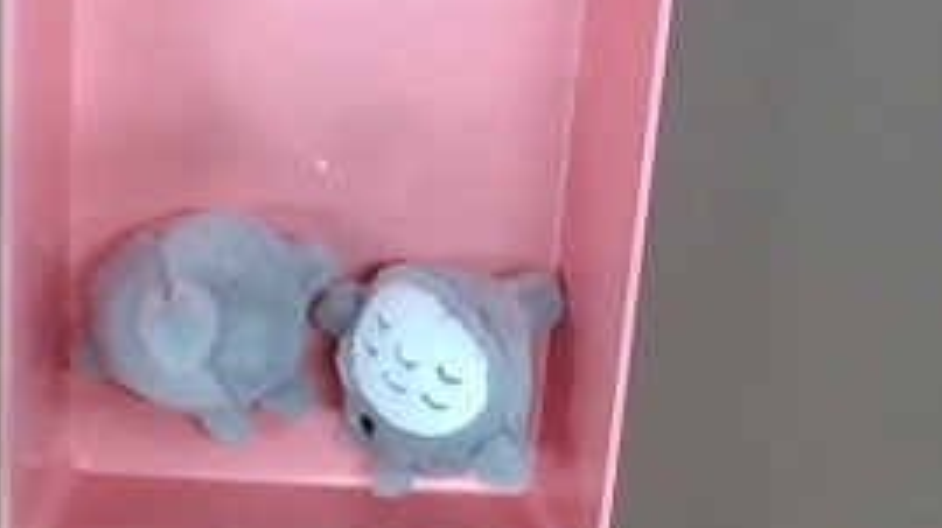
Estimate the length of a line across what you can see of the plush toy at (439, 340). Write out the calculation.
Real size ≈ 8.6 cm
Edge pixels: (439, 267), (439, 473)
Size in the image = 473 − 267 = 206 px
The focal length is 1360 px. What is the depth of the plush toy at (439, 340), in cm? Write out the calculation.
Distance = focal length × real size / size in the image = 1360 × 8.6 / 206 = 56.8 cm
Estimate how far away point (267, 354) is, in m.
0.56
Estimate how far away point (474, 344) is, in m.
0.55
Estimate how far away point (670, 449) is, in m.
0.63
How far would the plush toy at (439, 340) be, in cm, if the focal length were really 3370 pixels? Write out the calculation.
Distance = focal length × real size / size in the image = 3370 × 8.6 / 206 = 140.7 cm
